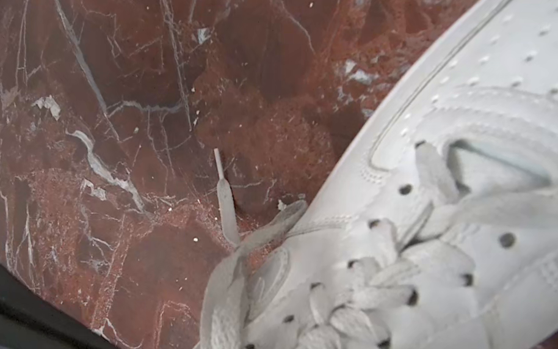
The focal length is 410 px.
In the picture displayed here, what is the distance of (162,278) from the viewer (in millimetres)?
265

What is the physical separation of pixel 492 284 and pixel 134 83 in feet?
0.902

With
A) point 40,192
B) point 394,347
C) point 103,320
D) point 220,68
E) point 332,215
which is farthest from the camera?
point 40,192

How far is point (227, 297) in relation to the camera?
0.117m

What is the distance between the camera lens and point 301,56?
237 millimetres

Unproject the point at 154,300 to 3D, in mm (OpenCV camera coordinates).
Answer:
(-86, 81, 266)

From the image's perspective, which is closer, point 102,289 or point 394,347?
point 394,347

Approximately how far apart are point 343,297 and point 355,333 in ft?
0.035

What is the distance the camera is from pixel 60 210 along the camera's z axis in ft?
1.122

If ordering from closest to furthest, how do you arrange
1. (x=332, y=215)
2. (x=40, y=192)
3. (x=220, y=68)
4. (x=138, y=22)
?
(x=332, y=215)
(x=220, y=68)
(x=138, y=22)
(x=40, y=192)

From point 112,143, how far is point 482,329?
28.1cm

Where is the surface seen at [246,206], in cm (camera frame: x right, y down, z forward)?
(-2.0, 1.9, 23.9)

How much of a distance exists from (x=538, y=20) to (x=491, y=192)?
1.94 inches

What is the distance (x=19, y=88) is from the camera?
0.410m

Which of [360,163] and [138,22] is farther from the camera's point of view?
[138,22]

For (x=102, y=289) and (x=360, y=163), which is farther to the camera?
(x=102, y=289)

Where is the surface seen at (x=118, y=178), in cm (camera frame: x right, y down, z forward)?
(-12.3, 0.4, 30.6)

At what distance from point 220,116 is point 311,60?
6.4 centimetres

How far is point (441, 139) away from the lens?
0.127 metres

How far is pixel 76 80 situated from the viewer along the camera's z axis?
0.355m

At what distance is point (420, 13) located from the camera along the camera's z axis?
0.208 m

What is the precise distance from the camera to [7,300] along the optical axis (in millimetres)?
107

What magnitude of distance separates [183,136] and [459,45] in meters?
0.177
